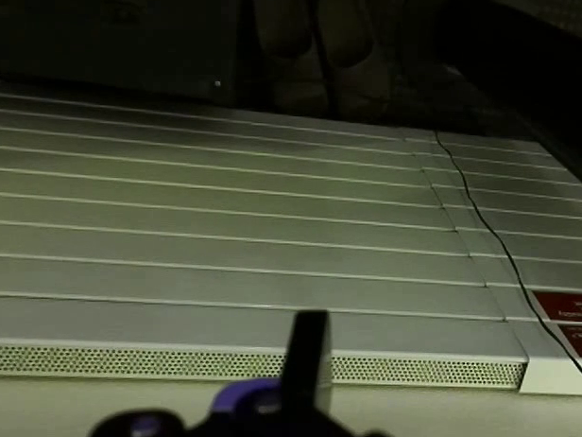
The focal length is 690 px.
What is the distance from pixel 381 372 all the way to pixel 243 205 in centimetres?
35.5

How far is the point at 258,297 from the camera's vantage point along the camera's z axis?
747 millimetres

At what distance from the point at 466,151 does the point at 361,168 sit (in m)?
0.260

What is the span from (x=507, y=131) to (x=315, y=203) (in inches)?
28.79

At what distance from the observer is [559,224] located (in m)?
1.012

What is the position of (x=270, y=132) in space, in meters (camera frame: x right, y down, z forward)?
(-0.032, -0.149, 1.247)

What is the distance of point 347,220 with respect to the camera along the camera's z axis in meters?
0.943

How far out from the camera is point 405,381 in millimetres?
688

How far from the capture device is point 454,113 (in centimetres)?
151.0

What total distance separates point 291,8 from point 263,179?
0.470 metres

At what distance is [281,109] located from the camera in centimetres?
144.9

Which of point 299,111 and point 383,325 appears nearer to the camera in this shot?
point 383,325

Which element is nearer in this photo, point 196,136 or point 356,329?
point 356,329

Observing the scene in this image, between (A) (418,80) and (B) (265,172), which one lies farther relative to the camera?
(A) (418,80)

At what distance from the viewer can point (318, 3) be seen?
4.540ft

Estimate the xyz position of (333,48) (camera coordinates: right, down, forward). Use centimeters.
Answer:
(8.9, -33.6, 140.3)

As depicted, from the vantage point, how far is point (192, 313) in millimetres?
710

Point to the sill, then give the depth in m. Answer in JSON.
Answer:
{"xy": [463, 435], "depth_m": 0.636}
